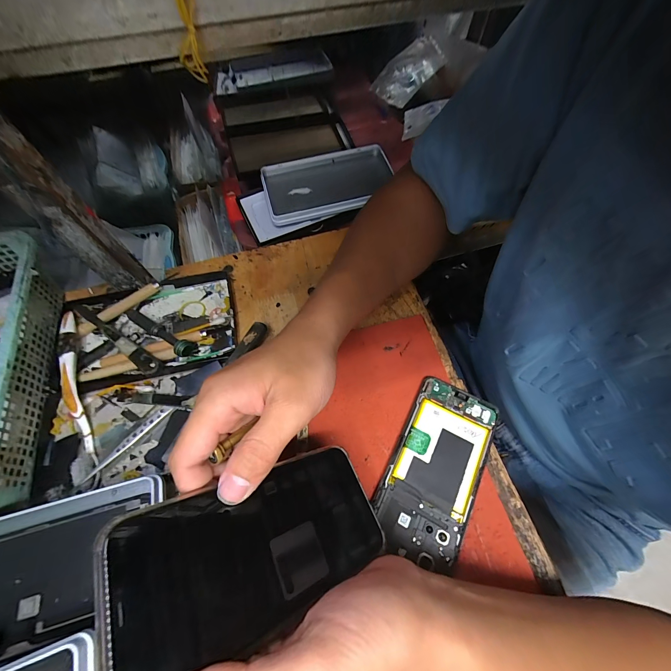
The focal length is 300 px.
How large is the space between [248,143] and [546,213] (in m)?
0.43

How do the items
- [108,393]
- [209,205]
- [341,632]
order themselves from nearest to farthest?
[341,632], [108,393], [209,205]

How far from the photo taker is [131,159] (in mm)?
536

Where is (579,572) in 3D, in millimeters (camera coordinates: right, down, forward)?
(295, 286, 362)

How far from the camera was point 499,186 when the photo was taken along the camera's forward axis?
26.2 centimetres

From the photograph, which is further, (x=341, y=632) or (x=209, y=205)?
(x=209, y=205)

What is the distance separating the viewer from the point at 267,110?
46.3cm

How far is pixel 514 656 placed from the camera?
0.15 meters

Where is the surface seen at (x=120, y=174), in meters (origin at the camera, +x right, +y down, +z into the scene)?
(-0.386, -0.289, 0.538)

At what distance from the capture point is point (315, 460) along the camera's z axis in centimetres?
21.5

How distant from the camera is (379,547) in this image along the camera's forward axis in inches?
7.65

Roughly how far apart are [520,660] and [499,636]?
0.01 meters

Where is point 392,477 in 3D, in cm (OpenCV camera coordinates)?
(4.8, 12.1, 25.6)

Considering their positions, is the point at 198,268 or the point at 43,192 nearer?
the point at 43,192

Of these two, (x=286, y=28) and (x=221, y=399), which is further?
(x=286, y=28)

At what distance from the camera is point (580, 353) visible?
0.27m

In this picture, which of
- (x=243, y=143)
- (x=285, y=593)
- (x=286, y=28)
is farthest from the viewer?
(x=243, y=143)

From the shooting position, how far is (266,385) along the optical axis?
0.18 m

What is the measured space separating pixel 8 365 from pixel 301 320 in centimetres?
23.4

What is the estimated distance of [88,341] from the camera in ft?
1.04

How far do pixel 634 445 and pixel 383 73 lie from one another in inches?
24.21

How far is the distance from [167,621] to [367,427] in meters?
0.18

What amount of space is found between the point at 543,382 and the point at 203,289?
0.38 meters
